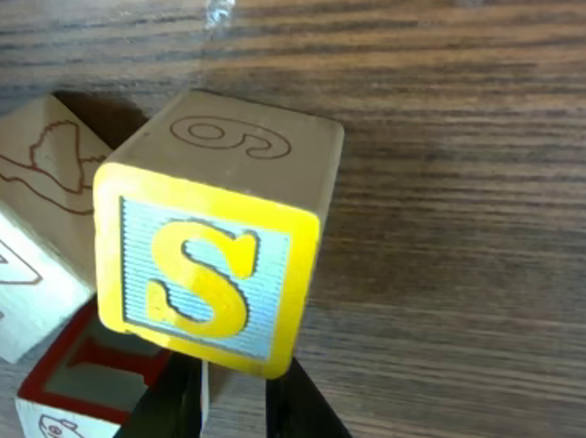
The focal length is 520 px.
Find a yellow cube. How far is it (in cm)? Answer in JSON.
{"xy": [215, 184], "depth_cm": 6.3}
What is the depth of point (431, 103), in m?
0.08
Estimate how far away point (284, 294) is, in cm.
6.7
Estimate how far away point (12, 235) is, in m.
0.08
